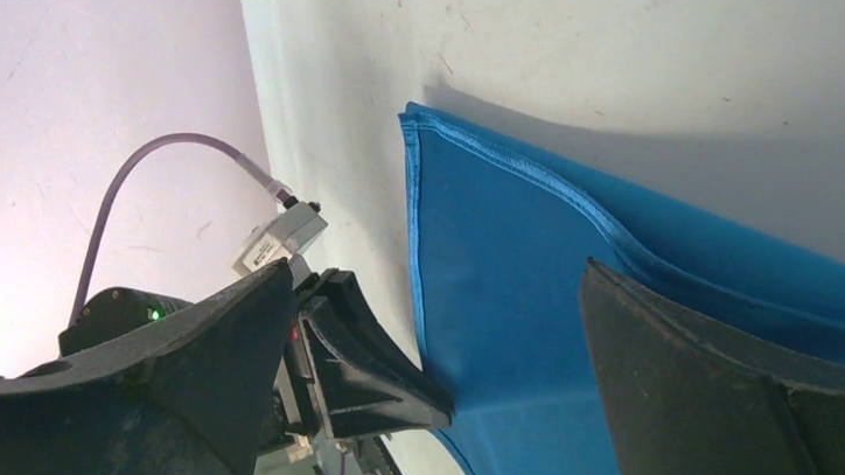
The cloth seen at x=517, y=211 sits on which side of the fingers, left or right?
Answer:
right
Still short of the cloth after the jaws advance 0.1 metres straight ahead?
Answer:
no
